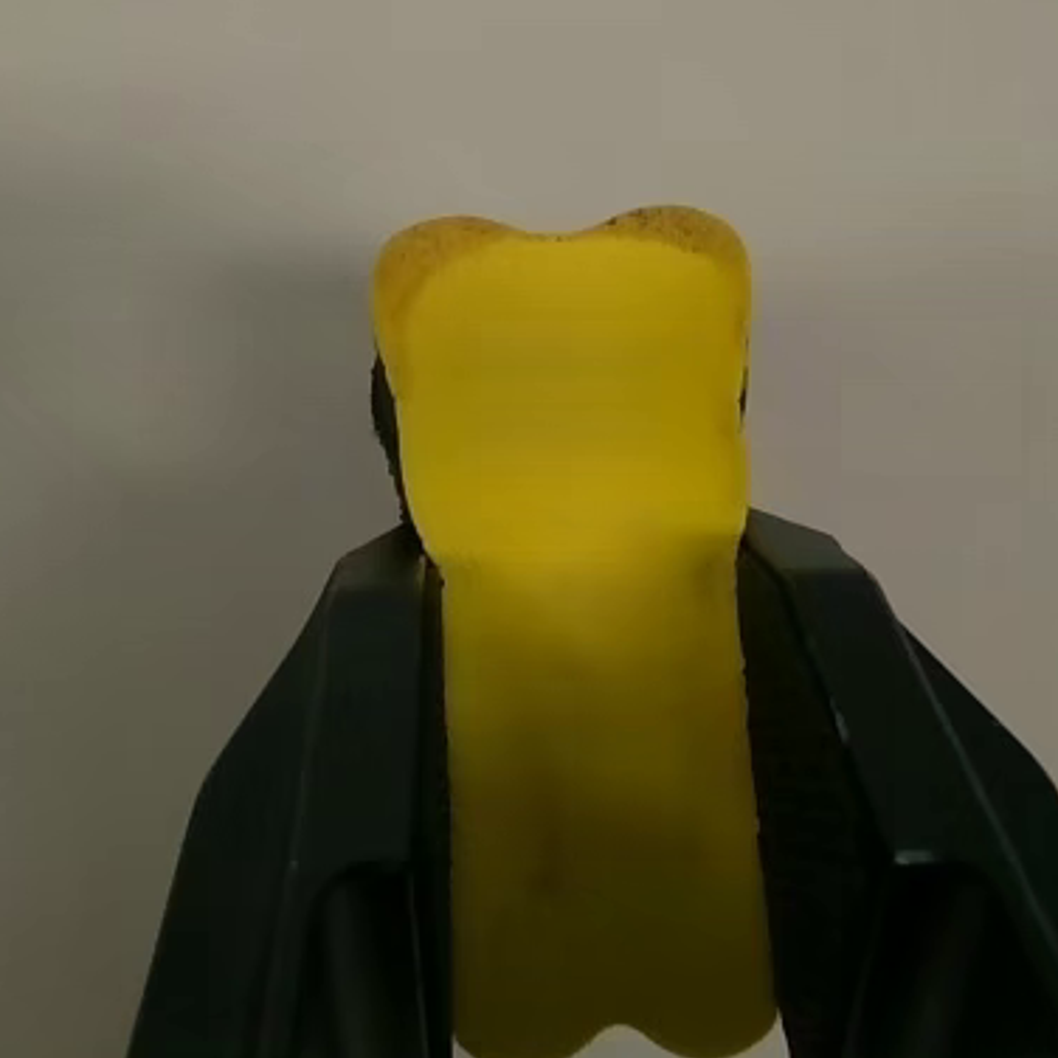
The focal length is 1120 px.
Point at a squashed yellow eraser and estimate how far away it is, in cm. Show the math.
Position in the image: (581, 657)
Opposite edges: (558, 234), (598, 1029)
Apparent size = sqrt((598 - 558)**2 + (1029 - 234)**2) = 796 px
Physical size ~ 6.0 cm
Depth = focal length * physical size / apparent size = 1120 * 6.0 / 796 = 8.4 cm
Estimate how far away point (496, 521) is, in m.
0.084
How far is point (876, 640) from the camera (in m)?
0.073
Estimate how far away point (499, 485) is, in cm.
8.5
